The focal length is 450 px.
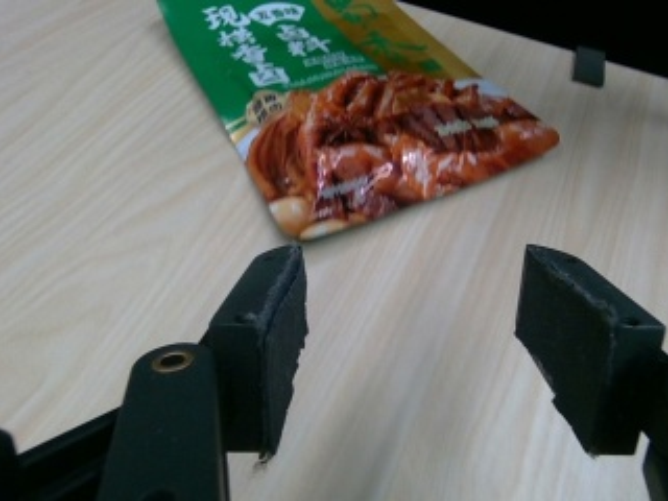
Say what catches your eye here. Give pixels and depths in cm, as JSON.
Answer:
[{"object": "pouch", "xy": [370, 134], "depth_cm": 23.1}]

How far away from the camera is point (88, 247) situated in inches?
8.00

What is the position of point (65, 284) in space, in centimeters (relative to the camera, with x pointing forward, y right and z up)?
(19.2, -10.8, -1.4)

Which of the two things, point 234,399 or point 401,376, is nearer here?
point 234,399

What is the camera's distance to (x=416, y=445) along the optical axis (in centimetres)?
15.3

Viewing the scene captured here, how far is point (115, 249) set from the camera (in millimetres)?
203

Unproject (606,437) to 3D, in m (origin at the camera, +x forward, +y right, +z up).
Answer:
(0.071, 0.045, -0.031)

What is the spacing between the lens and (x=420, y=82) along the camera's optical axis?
0.880 feet

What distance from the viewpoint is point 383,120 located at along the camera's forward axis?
0.239m

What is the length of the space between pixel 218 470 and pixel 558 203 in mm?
218

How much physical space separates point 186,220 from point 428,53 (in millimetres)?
193

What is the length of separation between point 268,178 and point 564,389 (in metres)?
0.170

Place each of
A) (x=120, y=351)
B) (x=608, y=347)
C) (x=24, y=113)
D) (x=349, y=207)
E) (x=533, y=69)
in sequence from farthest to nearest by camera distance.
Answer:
(x=533, y=69), (x=24, y=113), (x=349, y=207), (x=120, y=351), (x=608, y=347)

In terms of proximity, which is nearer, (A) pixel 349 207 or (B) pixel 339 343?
(B) pixel 339 343

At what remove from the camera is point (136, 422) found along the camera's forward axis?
0.188 feet

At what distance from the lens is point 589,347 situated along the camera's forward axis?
72 millimetres

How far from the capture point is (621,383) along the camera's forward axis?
6.8cm

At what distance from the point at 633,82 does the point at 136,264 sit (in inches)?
12.75
